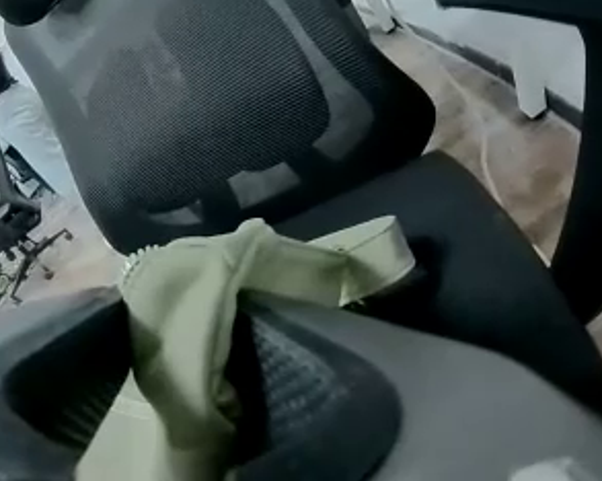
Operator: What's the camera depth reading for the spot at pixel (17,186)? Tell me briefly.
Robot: Approximately 150.6cm.
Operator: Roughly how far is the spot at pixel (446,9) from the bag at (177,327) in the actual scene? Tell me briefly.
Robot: roughly 140.6cm
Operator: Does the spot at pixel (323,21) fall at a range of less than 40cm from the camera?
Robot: Yep
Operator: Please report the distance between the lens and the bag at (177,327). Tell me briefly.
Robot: 10.0cm from the camera.
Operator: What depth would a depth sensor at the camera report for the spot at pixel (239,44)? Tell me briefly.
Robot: 28.6cm, roughly.
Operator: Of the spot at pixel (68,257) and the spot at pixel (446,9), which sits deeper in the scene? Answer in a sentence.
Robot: The spot at pixel (68,257) is more distant.
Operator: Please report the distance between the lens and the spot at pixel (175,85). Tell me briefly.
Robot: 31.6cm.
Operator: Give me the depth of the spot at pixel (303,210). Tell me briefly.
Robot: Approximately 40.1cm.
